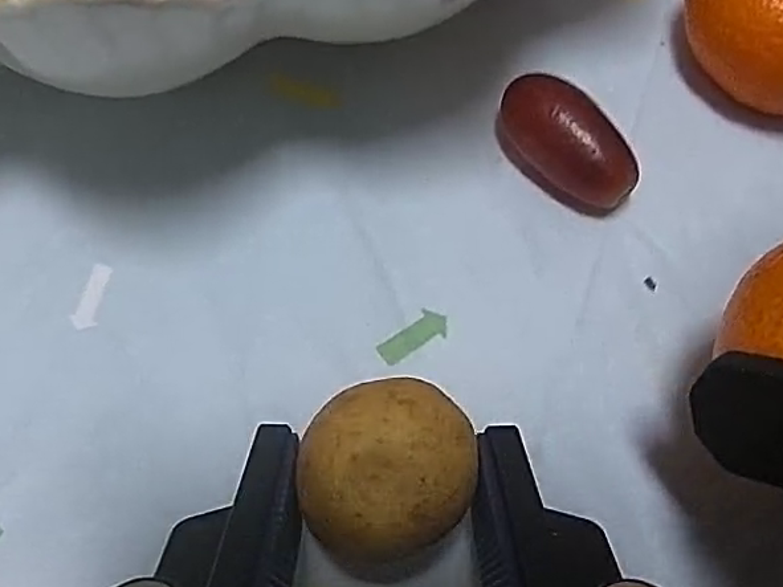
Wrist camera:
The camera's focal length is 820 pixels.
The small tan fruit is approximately 25 mm in width.
